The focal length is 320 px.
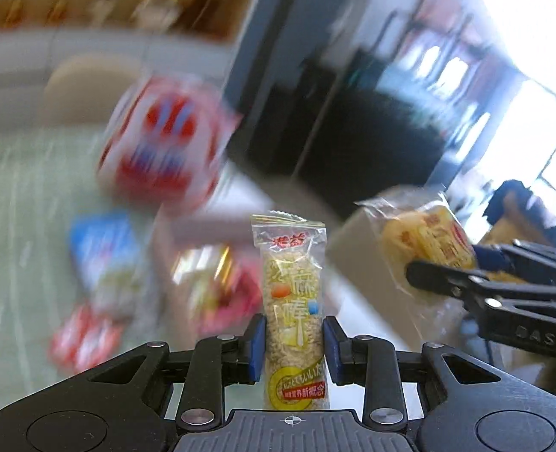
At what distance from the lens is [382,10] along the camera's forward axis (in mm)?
1992

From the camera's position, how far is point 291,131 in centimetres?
240.0

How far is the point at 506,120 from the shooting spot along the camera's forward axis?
313.7 centimetres

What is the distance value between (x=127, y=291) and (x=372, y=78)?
7.668ft

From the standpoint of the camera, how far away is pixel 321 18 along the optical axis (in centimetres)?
247.3

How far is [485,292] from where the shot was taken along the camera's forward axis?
152 mm

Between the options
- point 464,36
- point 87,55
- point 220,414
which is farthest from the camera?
point 464,36

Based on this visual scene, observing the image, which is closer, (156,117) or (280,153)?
(156,117)

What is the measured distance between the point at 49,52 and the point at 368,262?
139.3 centimetres

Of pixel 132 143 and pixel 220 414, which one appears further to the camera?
pixel 132 143

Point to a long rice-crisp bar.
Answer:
(294, 306)

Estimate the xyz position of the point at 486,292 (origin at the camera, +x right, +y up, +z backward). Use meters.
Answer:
(0.119, -0.036, -0.152)

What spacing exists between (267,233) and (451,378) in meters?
0.111

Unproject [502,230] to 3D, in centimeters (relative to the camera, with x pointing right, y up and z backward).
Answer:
(152.0, -0.6, -178.5)

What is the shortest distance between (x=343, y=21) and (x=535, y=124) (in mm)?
2746

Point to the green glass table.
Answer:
[13, 221]

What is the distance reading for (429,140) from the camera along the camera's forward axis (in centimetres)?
180.7

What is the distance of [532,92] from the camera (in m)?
2.732

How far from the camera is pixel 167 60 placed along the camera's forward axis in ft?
4.030
